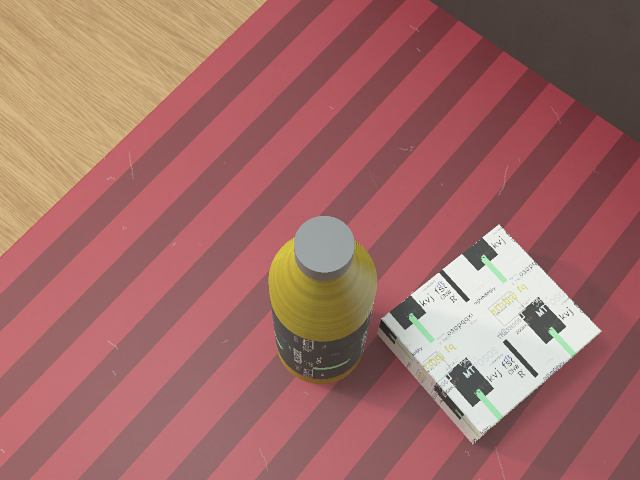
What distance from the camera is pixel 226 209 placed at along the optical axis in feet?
2.140

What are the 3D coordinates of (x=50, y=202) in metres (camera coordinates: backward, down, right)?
(-1.546, -0.063, -0.456)

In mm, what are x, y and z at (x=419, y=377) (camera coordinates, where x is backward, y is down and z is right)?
(-598, 90, 65)

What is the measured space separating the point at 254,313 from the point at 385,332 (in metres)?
0.092

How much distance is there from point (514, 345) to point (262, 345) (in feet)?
0.545

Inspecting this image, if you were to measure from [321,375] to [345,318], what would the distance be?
0.107 m

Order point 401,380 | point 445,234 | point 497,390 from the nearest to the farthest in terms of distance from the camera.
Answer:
point 497,390 → point 401,380 → point 445,234

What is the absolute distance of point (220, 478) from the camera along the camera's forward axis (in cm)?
58.3

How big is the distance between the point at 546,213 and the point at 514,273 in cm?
7.9

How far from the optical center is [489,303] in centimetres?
58.9

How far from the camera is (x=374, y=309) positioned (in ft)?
2.053

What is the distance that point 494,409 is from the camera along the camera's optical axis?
1.848ft

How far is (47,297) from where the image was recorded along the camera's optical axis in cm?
62.7

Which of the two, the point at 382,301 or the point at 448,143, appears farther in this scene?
the point at 448,143

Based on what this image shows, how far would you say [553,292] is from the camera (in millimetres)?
592

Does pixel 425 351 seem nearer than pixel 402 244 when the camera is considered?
Yes

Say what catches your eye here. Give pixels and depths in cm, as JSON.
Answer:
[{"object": "box", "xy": [486, 332], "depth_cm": 58.1}]

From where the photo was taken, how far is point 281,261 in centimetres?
48.9
